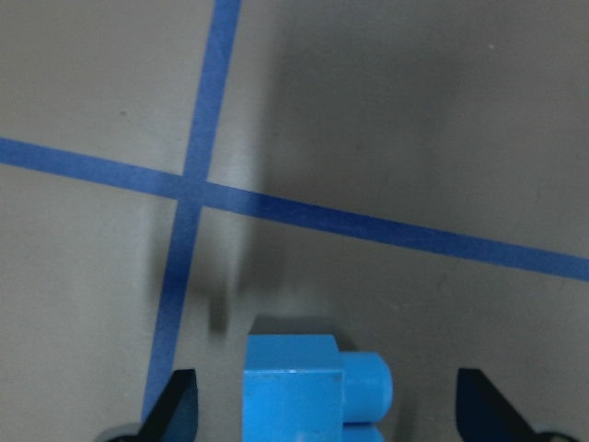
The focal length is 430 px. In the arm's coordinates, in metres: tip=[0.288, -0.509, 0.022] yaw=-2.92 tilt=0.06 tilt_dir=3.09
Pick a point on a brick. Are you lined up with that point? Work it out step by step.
Brick: pixel (294, 387)
Where the gripper would land: (330, 375)
Offset right in the image ≈ -0.014 m
Offset up in the image ≈ -0.002 m
Image right, in the arm's axes = (cos(yaw), sin(yaw)) = (cos(-2.92), sin(-2.92)) = (-0.976, -0.220)
Image up, in the arm's axes = (-sin(yaw), cos(yaw)) = (0.220, -0.976)
Move = offset right × image right + offset up × image up = -0.014 × (-0.976, -0.220) + (-0.002) × (0.220, -0.976) = (0.013, 0.005) m
New position = tip + move = (0.288, -0.509) + (0.013, 0.005) = (0.301, -0.504) m
Length of the move = √(0.013² + 0.005²) = 0.014 m
Lined up (within 0.02 m)? 0.014 < 0.02, so yes
